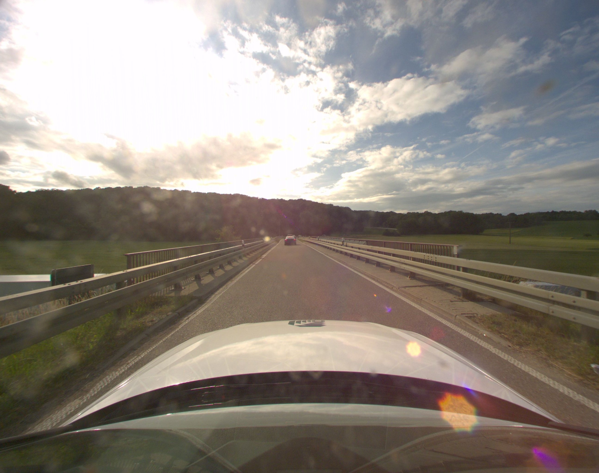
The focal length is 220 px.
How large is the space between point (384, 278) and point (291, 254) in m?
9.94

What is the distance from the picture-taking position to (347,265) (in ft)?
32.5

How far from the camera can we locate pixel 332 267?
31.3ft

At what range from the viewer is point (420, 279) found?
6253 mm

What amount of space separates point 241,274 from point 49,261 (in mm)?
64503

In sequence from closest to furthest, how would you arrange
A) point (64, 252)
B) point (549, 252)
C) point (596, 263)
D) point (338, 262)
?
point (338, 262) → point (596, 263) → point (64, 252) → point (549, 252)

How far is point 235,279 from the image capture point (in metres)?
7.65

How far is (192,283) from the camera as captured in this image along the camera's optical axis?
6.44 m

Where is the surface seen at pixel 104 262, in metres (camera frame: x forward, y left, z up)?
(47.81, 42.46, -5.72)

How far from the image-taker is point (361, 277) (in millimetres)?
7391

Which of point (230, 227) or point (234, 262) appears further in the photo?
point (230, 227)

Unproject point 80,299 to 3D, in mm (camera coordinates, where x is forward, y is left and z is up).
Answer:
(3009, 2995, -858)

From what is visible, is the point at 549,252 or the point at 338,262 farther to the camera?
the point at 549,252

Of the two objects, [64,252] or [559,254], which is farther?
[559,254]

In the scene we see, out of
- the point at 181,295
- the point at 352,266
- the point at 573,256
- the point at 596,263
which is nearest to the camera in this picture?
the point at 181,295

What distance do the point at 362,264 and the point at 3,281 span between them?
101 ft

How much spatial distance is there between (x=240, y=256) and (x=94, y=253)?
69.2m

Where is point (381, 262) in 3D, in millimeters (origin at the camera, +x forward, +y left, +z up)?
(9967, -3461, -1187)

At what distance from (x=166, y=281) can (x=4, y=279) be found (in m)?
28.0

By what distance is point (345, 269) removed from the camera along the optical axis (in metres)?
9.10

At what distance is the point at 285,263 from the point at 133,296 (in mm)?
7547

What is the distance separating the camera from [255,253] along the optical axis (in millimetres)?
16577

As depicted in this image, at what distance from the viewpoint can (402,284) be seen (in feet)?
19.2
